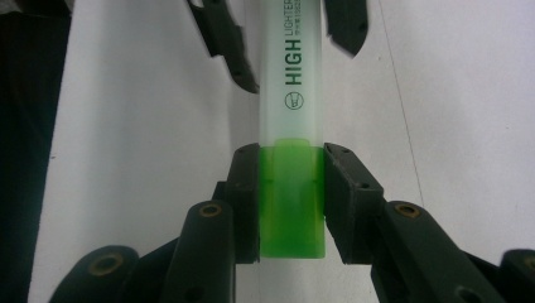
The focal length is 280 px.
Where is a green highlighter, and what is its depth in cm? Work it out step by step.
Position in the image: (292, 236)
Edge pixels: (260, 129), (321, 128)
Span in pixels = √((321 - 260)² + (129 - 128)²) = 61 px
Real span ≈ 1.9 cm
Distance from the camera = focal length · real span / span in pixels = 280 · 1.9 / 61 = 8.7 cm
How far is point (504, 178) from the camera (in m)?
0.156
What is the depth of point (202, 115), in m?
0.156
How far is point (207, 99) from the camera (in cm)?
15.9
